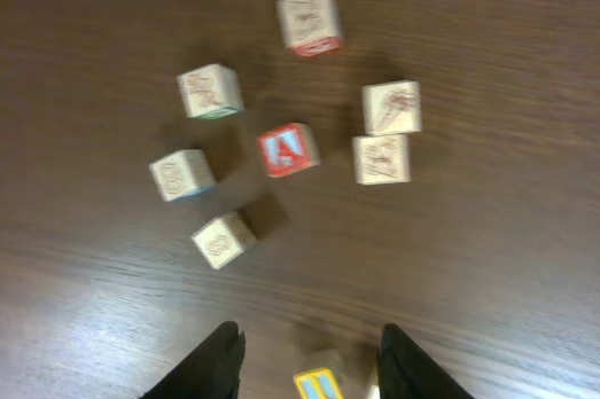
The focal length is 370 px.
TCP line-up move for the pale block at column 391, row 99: Right by 0.051 m, up by 0.035 m
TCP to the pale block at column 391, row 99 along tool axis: 0.166 m
